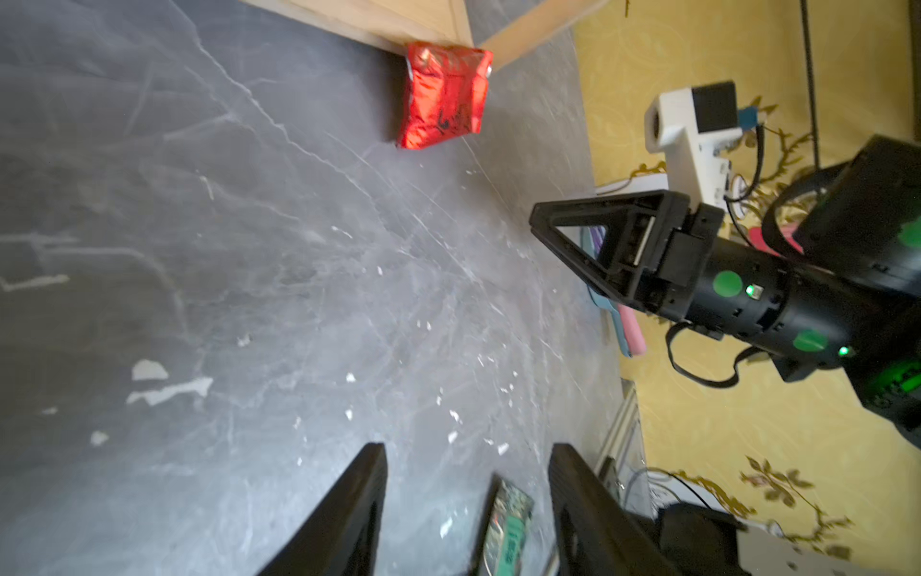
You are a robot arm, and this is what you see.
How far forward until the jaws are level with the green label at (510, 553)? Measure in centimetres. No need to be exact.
8 cm
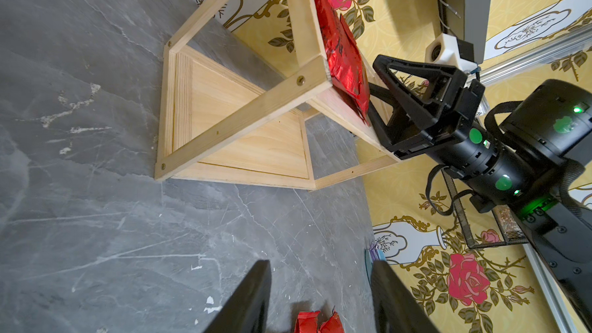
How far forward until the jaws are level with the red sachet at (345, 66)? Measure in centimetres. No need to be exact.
12 cm
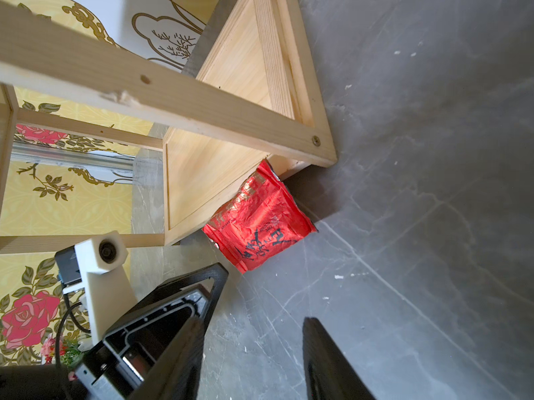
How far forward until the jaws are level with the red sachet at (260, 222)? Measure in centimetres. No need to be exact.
8 cm
